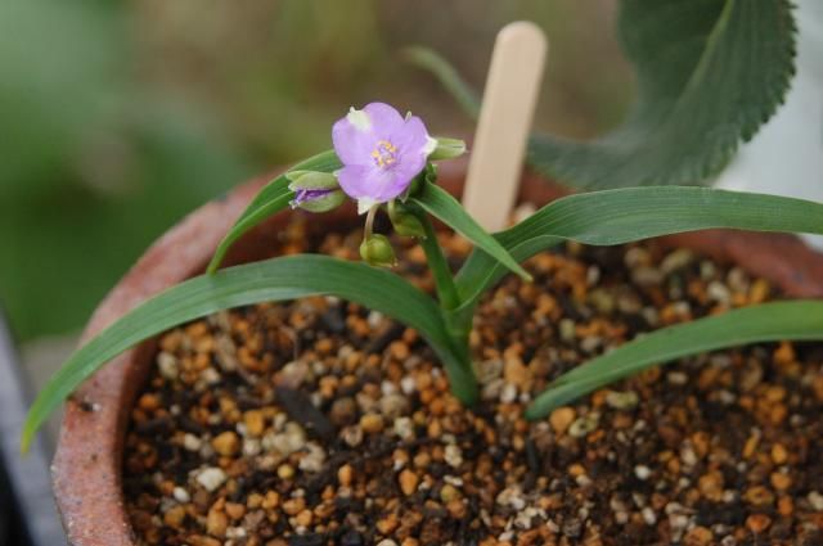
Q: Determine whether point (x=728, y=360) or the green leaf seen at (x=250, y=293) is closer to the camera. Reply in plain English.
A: The closer one is the green leaf seen at (x=250, y=293).
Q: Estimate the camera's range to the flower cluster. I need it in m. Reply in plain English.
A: The depth is 0.313 m.
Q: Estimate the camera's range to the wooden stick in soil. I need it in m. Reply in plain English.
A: The wooden stick in soil sits about 0.402 m away.
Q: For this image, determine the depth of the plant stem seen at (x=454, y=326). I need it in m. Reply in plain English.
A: Roughly 0.362 m from the viewpoint.
